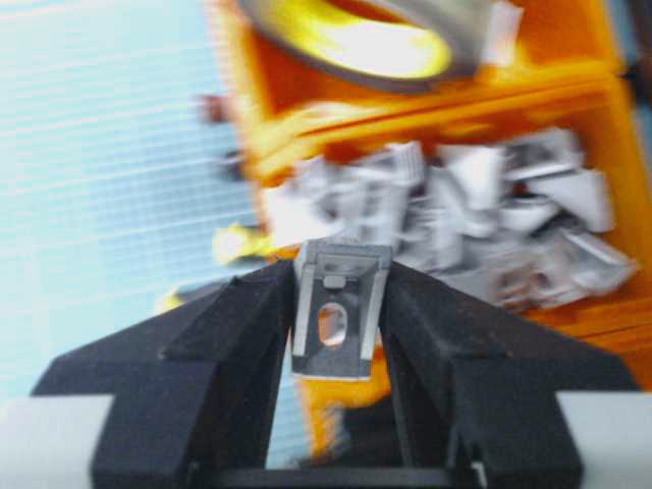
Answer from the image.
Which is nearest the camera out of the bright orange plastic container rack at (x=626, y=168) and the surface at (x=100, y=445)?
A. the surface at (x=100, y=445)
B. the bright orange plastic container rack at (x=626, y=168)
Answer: A. the surface at (x=100, y=445)
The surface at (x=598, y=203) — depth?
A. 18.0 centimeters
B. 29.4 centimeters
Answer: B. 29.4 centimeters
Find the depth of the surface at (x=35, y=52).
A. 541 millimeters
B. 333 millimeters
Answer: A. 541 millimeters
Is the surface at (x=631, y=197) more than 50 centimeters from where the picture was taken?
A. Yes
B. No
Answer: B. No
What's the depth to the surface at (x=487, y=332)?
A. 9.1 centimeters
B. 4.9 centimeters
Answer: A. 9.1 centimeters
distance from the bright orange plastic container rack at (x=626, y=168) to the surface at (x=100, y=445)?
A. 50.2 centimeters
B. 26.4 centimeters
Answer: B. 26.4 centimeters
